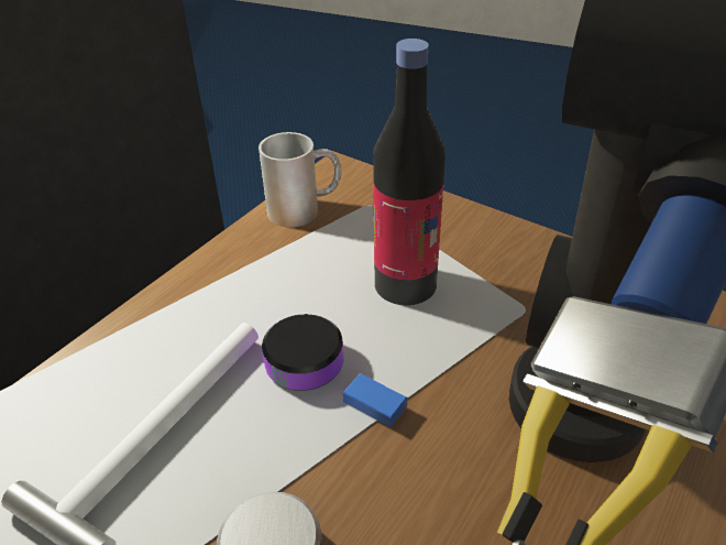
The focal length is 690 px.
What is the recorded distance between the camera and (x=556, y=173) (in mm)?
2564

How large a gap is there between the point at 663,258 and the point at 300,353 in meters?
0.416

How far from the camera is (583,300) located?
0.408 meters

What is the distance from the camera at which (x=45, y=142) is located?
3.291ft

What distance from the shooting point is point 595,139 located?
466 millimetres

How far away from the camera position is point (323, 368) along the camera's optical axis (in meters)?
0.706

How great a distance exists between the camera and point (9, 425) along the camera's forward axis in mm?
697

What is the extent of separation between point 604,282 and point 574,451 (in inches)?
7.62

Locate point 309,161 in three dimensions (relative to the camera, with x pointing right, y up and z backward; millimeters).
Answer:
(-68, 143, -890)

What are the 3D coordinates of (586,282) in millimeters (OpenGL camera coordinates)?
(178, -8, -546)

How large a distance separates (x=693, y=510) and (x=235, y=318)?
50.6cm

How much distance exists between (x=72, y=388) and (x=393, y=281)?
0.362m

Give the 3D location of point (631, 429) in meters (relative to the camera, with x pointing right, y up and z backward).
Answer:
(0.249, -0.145, -0.637)

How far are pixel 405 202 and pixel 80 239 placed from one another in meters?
0.638

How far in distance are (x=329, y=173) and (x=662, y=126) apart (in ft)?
2.227

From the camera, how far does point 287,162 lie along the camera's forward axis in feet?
2.856

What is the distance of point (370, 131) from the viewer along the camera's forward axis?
9.251 feet

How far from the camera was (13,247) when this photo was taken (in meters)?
1.024
